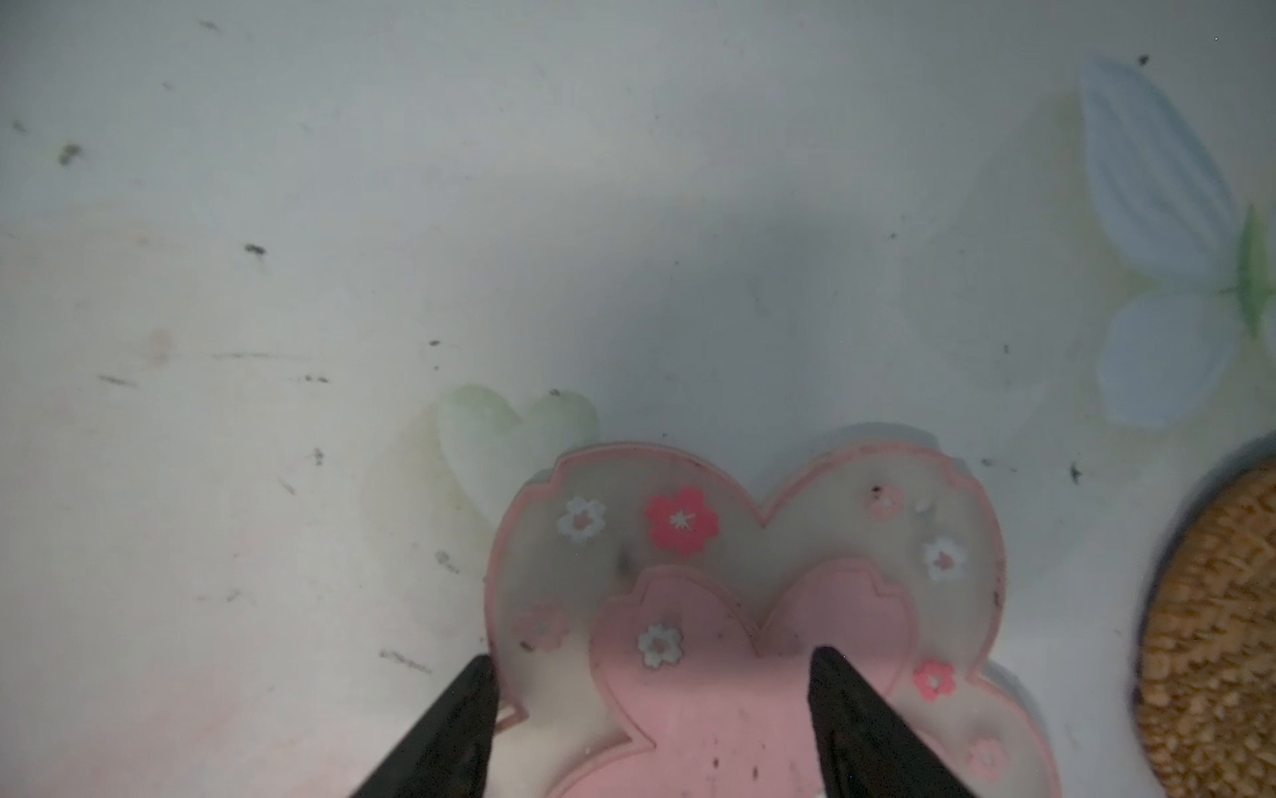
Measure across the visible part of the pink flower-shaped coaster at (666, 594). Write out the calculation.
Physical size ≈ 12.6 cm
Opposite edges: (487, 621), (998, 621)
Size in the image = 998 - 487 = 511 px
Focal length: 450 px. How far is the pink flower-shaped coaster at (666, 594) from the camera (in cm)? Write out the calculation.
Distance = focal length × physical size / size in the image = 450 × 12.6 / 511 = 11.1 cm
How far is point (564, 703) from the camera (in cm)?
10.3
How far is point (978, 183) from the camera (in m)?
0.109
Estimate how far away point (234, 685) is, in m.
0.095
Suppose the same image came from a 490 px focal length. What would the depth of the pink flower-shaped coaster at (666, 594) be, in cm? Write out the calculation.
Distance = focal length × physical size / size in the image = 490 × 12.6 / 511 = 12.1 cm
